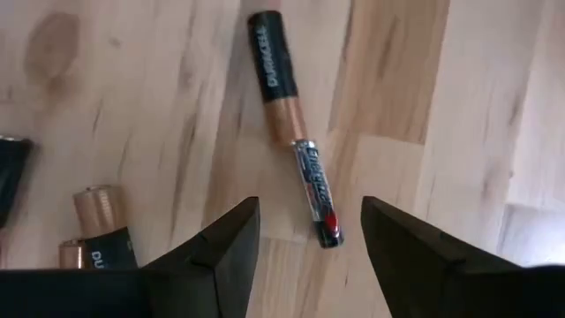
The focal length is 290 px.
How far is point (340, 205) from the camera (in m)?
0.123
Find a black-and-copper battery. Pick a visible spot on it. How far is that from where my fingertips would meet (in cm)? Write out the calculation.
Where the fingertips would meet: at (317, 209), depth ≈ 10.9 cm
Black-and-copper battery: at (266, 26), depth ≈ 10.7 cm
Forward = object depth - fingertip depth = 10.7 - 10.9 = -0.2 cm
Right of the fingertips ≈ -1.9 cm
Down from the fingertips ≈ -6.9 cm
Straight-line distance = √(forward² + right² + down²) = √((-0.2)² + (-1.9)² + (-6.9)²) = 7.2 cm
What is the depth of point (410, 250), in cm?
7.2
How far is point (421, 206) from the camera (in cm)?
12.7
